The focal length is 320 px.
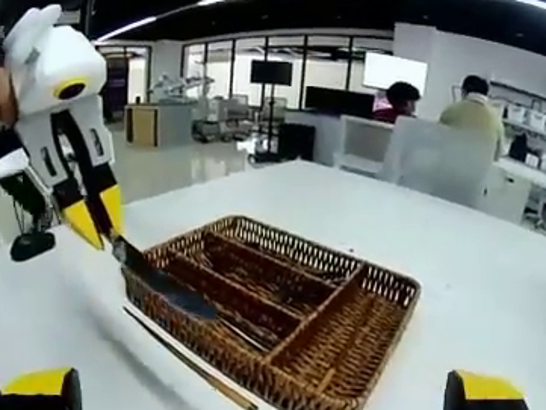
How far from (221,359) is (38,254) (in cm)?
43.4

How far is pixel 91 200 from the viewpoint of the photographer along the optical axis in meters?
0.247

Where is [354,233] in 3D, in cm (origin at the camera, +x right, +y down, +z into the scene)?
(17.9, 6.1, 68.1)

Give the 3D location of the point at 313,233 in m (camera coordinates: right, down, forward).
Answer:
(0.086, 0.059, 0.665)

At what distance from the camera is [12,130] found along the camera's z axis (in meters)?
0.191

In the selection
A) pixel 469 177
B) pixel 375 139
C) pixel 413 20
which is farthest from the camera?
pixel 413 20

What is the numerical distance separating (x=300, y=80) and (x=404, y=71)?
3.435 metres

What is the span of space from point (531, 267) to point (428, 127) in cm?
73.0

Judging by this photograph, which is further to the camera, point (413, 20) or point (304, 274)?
point (413, 20)

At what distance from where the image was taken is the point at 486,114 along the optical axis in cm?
181.0

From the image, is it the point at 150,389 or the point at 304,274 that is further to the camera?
the point at 304,274

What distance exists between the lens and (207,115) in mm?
5884

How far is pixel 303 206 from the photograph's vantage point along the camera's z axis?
2.666 ft

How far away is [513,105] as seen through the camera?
144.55 inches

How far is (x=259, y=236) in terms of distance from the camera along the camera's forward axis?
57.0cm

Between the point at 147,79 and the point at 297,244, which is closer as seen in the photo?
the point at 297,244

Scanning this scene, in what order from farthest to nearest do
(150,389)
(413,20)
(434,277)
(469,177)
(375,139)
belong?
(413,20)
(375,139)
(469,177)
(434,277)
(150,389)

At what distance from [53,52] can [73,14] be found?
622.3 cm

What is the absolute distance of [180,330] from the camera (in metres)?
0.337

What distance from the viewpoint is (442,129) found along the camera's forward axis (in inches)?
43.92

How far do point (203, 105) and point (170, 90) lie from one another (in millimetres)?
714

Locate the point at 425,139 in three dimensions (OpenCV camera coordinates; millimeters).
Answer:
(609, -269, 1159)

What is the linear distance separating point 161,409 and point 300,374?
15.3 centimetres
